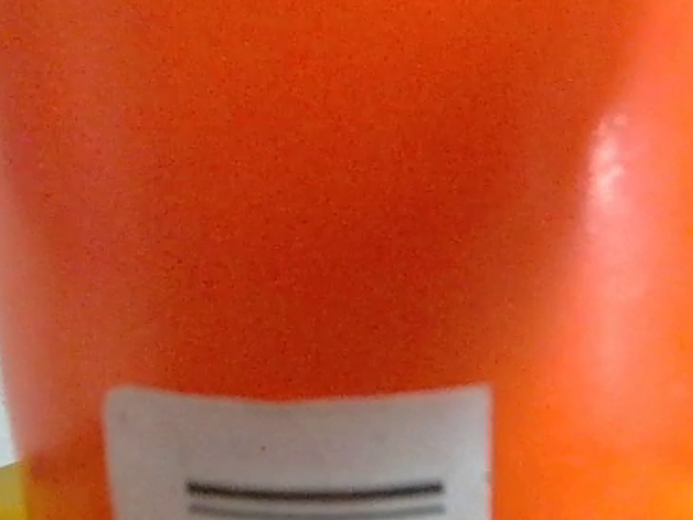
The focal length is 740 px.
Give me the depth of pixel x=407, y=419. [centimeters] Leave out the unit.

4.8

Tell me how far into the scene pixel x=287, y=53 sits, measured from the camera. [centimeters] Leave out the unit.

4.2

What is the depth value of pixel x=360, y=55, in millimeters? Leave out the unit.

42

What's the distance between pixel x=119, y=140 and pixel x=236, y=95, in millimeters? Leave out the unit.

8

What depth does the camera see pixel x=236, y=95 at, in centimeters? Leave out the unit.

4.3

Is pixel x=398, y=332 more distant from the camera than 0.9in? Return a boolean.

true

